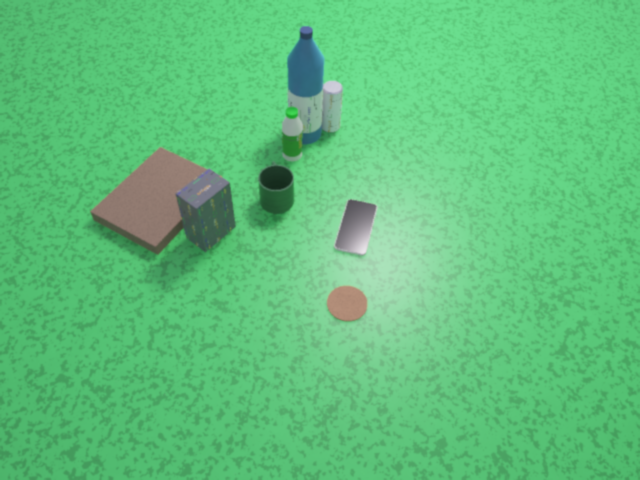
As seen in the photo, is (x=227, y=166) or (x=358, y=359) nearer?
(x=358, y=359)

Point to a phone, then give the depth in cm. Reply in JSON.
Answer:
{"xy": [355, 227], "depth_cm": 137.9}

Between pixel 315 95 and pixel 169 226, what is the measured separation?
1.538ft

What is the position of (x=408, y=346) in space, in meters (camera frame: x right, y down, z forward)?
(0.181, 0.217, 1.208)

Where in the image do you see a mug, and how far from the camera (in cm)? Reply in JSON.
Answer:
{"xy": [276, 181], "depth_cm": 143.4}

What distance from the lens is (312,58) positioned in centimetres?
135.8

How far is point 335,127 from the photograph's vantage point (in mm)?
1567

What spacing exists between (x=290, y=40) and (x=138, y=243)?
853 millimetres

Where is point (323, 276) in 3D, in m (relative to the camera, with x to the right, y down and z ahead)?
(0.008, 0.080, 1.304)

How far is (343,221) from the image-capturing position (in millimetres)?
1389

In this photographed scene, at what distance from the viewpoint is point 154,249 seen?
4.303ft

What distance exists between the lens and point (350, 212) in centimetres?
140.6

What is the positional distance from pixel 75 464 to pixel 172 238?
0.510 m

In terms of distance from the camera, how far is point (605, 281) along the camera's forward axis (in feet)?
4.330

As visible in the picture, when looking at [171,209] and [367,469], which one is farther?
[171,209]

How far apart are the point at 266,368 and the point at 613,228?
888 millimetres

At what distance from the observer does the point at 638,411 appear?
114.0 centimetres

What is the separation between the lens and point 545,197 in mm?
1466

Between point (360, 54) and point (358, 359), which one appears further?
point (360, 54)
